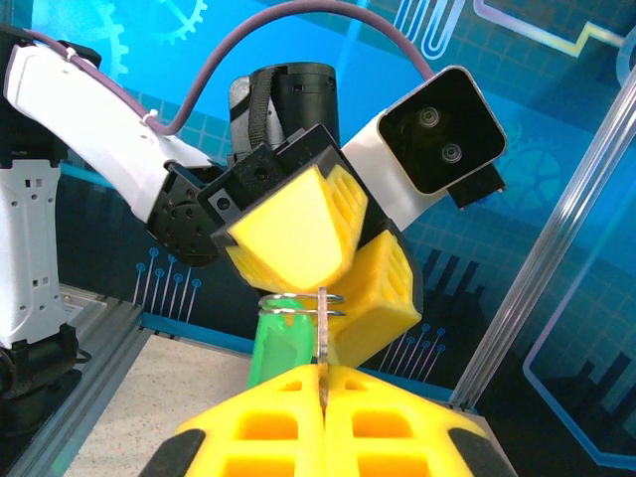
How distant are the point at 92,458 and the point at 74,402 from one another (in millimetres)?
95

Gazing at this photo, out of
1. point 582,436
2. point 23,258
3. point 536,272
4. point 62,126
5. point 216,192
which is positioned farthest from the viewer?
point 536,272

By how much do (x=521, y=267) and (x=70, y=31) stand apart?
3.021 ft

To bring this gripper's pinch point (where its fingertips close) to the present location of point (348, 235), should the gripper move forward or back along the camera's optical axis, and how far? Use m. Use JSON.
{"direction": "forward", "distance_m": 0.018}

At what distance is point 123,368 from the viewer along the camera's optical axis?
625 millimetres

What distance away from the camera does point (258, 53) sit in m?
0.63

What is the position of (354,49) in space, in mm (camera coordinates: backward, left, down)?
(-639, -57, -319)

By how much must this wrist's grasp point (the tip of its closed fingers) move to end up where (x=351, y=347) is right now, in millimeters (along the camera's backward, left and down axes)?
(-19, -8, -5)

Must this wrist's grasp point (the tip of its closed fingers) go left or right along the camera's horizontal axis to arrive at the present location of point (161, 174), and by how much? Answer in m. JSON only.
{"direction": "left", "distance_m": 0.113}

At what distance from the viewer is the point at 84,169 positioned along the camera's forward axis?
2.243ft

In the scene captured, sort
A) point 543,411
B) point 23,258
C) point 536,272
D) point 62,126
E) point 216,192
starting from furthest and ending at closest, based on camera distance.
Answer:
point 536,272, point 543,411, point 23,258, point 62,126, point 216,192

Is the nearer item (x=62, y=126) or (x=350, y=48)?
(x=62, y=126)

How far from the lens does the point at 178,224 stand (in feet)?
0.89

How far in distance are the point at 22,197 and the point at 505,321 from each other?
83.9 centimetres

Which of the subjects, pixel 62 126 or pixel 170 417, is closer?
pixel 62 126

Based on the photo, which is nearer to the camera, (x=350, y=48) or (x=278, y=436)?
(x=278, y=436)

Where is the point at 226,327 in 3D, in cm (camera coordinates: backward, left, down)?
(-81.0, 19.4, 17.7)

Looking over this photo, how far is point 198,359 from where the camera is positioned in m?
0.70

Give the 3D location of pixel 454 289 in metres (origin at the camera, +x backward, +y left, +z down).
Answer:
(-0.809, -0.281, 0.098)

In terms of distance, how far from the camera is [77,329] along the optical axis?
66.1cm

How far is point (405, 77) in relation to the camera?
0.66 m

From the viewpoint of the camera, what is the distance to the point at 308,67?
0.23 metres

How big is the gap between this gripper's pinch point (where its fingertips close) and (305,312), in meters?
0.02

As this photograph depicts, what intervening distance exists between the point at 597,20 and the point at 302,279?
2.661 ft

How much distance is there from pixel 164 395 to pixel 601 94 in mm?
901

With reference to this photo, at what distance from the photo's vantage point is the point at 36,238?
391 mm

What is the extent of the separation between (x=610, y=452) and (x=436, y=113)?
0.66 metres
